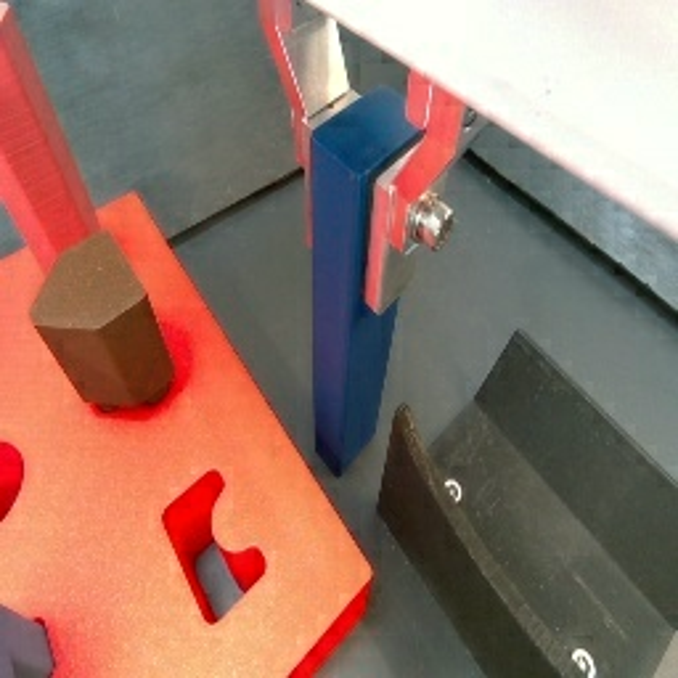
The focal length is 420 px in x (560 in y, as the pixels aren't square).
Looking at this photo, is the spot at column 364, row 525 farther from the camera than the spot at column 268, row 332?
no
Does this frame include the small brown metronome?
no
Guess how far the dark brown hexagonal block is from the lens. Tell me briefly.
Looks like 0.151 m.
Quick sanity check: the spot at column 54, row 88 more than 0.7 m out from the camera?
no
